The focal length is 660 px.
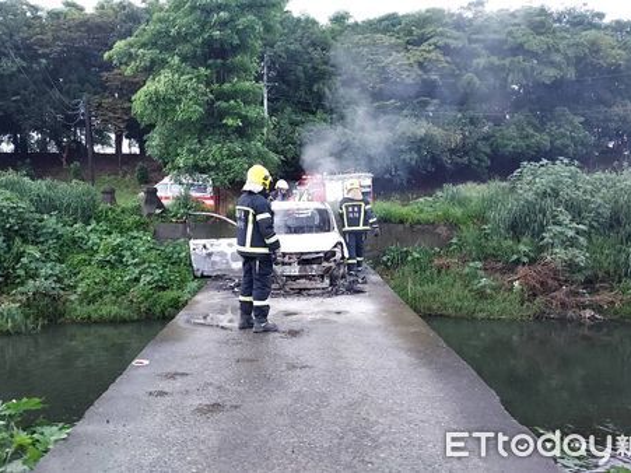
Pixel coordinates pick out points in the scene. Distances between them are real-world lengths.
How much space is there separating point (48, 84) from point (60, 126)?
209 centimetres

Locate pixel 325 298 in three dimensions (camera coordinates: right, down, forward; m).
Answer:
(0.14, 0.89, 9.50)

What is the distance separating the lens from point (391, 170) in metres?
25.0

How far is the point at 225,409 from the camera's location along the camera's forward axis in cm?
492

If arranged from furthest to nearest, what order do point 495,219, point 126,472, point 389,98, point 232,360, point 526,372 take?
point 389,98
point 495,219
point 526,372
point 232,360
point 126,472

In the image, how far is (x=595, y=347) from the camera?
11.0 metres

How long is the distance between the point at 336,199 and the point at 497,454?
12.1m

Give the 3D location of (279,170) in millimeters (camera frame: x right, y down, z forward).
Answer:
(-1204, -2190, 21873)

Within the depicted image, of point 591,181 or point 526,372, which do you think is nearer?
point 526,372

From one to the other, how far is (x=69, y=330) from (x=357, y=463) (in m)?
8.99

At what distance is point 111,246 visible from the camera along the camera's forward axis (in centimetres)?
1400

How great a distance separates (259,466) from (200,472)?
347mm

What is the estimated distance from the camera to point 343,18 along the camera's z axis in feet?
97.0

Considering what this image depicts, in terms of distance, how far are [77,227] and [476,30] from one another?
20.0 meters

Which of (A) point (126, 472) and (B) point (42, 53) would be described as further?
(B) point (42, 53)

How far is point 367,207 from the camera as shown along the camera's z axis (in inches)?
452

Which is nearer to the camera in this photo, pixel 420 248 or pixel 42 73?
pixel 420 248

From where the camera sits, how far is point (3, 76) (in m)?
27.8

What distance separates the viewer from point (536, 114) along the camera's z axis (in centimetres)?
2954

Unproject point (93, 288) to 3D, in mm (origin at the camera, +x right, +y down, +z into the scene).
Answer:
(-4366, 1030, 12846)

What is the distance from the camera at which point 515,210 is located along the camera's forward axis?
1487 centimetres

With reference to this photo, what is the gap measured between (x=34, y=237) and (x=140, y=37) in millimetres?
5987

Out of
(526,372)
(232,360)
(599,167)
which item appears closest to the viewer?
(232,360)
